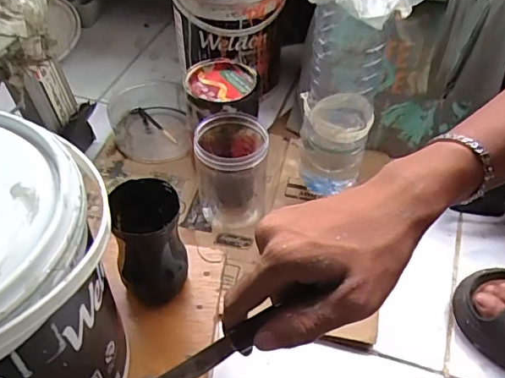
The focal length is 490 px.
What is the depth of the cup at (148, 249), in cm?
42.0
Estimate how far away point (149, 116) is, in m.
0.73
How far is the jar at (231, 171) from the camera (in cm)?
63.6
